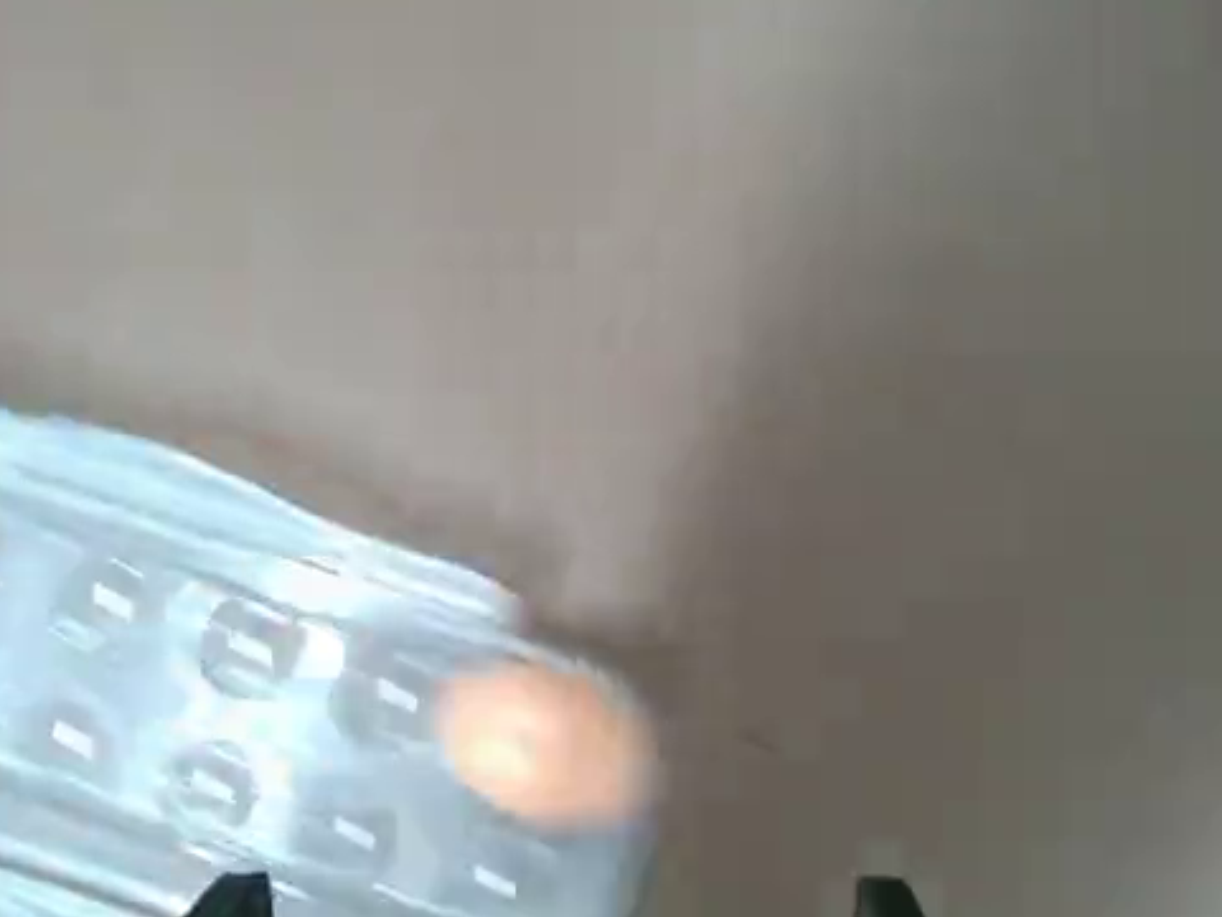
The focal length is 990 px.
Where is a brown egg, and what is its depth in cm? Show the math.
Location: (534, 735)
Endpoints: (544, 666), (544, 826)
Apparent span = 826 - 666 = 160 px
Real span: about 4.2 cm
Distance = focal length * real span / apparent span = 990 * 4.2 / 160 = 26.0 cm
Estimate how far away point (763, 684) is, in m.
0.30
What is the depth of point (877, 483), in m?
0.29
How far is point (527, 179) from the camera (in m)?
0.29
